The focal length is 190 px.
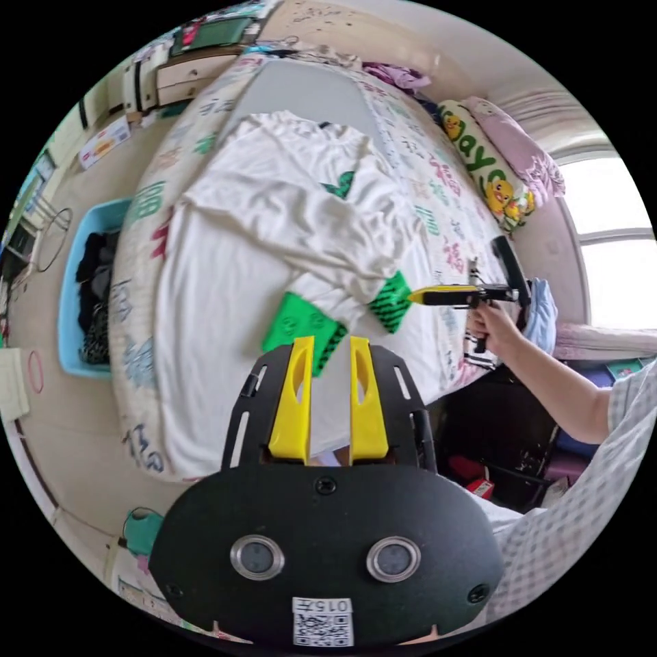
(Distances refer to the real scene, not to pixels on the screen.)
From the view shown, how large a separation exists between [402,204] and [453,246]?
231 mm

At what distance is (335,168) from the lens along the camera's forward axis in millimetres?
303

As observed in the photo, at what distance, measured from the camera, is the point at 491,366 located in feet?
1.823

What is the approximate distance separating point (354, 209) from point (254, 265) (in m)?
0.197

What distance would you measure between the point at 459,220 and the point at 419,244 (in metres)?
0.331

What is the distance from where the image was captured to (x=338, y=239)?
0.947 ft

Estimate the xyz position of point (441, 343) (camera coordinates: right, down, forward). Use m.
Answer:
(0.266, 0.021, 0.423)

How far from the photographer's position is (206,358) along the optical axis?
8.33 inches

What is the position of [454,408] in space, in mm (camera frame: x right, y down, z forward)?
(811, 487, 1065)

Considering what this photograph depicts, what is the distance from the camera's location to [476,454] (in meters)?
0.788

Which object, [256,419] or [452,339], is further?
[452,339]

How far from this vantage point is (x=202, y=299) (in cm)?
21.3

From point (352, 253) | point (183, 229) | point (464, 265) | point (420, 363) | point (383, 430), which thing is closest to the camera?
point (383, 430)

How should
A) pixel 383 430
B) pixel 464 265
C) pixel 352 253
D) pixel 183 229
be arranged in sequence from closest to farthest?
pixel 383 430 → pixel 183 229 → pixel 352 253 → pixel 464 265

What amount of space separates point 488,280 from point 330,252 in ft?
2.168

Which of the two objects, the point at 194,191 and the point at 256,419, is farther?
the point at 194,191

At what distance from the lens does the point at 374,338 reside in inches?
12.61

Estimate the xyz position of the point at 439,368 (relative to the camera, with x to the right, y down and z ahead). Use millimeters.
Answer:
(257, 82, 417)

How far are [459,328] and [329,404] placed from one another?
420 mm

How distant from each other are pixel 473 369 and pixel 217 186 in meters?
0.787

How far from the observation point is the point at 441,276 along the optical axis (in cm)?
43.2

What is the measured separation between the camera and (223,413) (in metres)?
0.216

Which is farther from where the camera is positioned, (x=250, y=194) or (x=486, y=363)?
(x=486, y=363)
